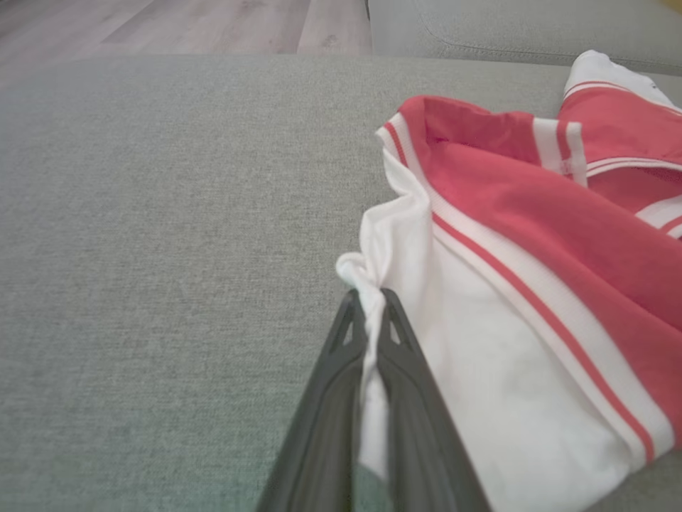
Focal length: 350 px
Measure pixel (264,176) to the white sleeve at (484,385), straight line. Report lengths in m. Reply in plain English. Answer: About 0.149 m, straight-line.
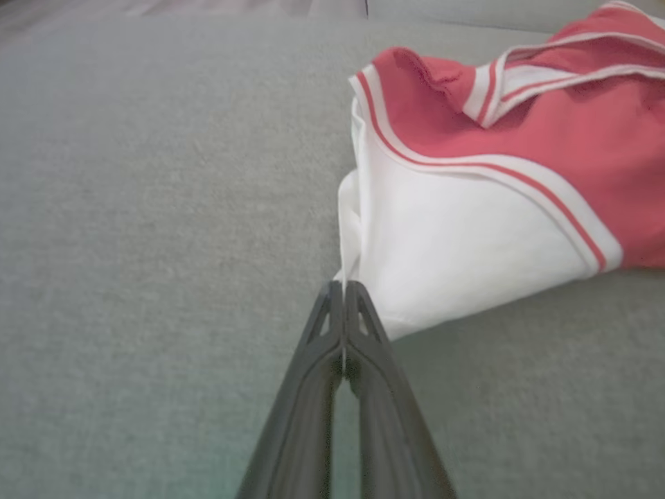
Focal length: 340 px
Measure pixel (607,254) to the garment at (660,174), straight line. Report lengths in m. Reply in plain English. Answer: About 0.046 m, straight-line.
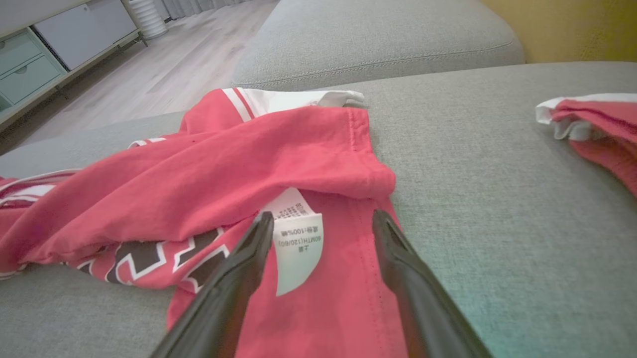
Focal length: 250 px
Measure pixel (369,54) to pixel (76,81), straight line. Report lengths in m. Reply in plain English. Answer: About 2.780 m, straight-line.
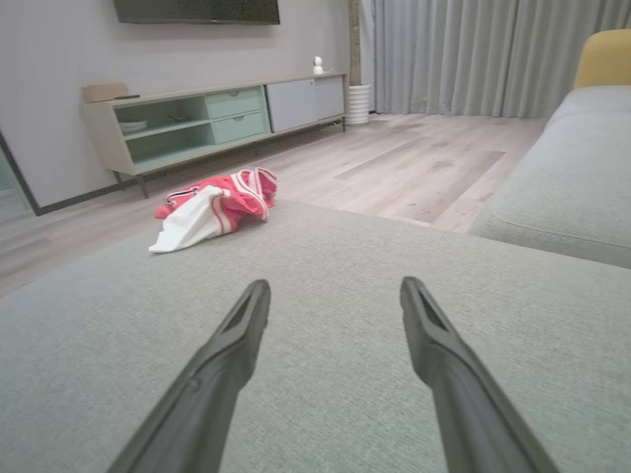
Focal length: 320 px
Measure the TV cabinet at (206,121) to the garment at (214,207), straight line. Report lengths in m. Reply in plain English. Answer: About 1.835 m, straight-line.
